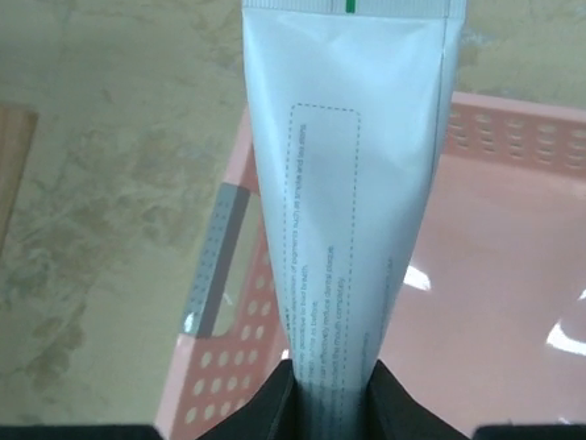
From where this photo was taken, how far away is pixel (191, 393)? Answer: 29.6 cm, roughly.
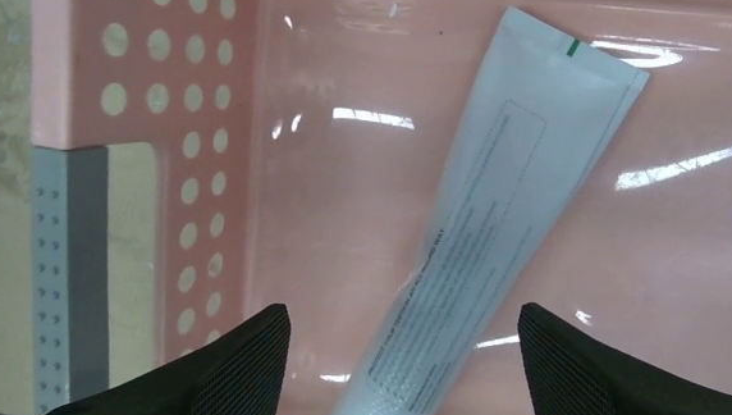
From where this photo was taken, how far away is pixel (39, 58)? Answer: 13.2 cm, roughly.
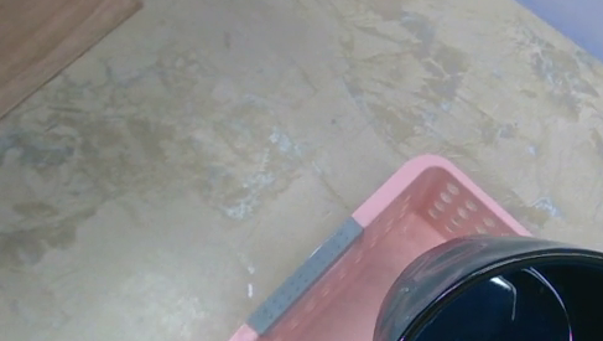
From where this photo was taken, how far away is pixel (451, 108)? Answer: 41.4 cm, roughly.
